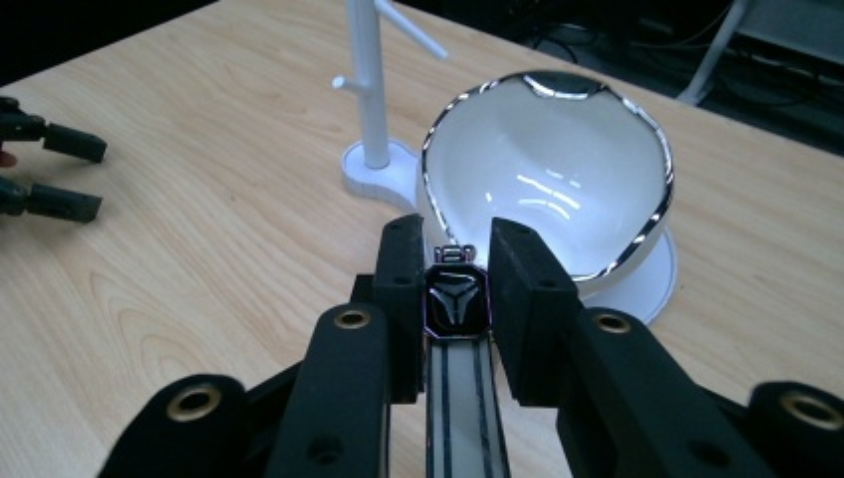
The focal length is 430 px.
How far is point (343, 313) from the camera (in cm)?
7.4
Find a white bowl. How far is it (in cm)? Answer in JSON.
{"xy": [546, 154], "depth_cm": 29.1}
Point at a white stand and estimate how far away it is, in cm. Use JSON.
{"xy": [377, 154], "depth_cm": 33.5}
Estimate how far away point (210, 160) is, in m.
0.376
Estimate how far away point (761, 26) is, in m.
1.324
